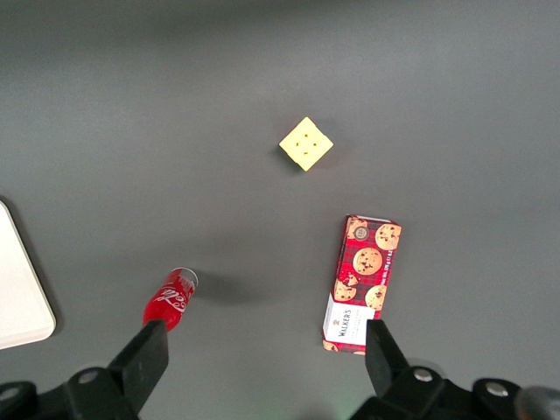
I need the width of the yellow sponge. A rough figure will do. about 6 centimeters
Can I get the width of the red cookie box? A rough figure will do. about 9 centimeters
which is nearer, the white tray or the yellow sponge the yellow sponge
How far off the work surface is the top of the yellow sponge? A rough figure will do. about 6 centimeters
